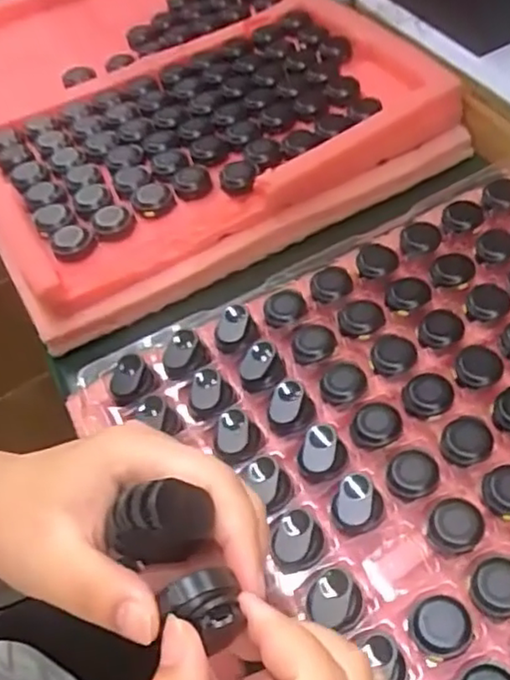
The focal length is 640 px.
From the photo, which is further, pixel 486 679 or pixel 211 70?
pixel 211 70

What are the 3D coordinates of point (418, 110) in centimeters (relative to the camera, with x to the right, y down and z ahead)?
(12.9, -17.7, 50.8)

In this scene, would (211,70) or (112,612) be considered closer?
(112,612)

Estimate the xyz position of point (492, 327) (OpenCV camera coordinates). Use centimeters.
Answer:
(14.9, -0.8, 38.5)

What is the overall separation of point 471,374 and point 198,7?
51.8 centimetres

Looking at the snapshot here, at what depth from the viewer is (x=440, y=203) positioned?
18.77 inches

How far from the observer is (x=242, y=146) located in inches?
21.03

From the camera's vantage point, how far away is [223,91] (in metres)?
0.592

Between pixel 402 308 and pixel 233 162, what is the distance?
19.5 centimetres

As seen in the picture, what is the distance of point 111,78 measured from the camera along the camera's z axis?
2.098 ft

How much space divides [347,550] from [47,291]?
10.76 inches

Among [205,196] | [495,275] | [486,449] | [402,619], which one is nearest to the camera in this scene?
[402,619]

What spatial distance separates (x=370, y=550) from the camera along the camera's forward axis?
1.042 ft

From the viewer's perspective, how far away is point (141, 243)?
0.491 m

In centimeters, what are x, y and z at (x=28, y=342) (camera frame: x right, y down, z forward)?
(-27.3, 0.8, 82.7)

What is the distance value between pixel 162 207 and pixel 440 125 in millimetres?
235

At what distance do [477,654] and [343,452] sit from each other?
12.9cm

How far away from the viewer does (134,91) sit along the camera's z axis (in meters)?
0.612

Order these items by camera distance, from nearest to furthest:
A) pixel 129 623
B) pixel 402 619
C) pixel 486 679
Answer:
1. pixel 129 623
2. pixel 486 679
3. pixel 402 619

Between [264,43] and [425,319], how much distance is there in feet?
1.165

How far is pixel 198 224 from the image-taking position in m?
0.500

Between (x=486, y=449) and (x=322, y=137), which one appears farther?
(x=322, y=137)

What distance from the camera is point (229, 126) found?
55.5 cm
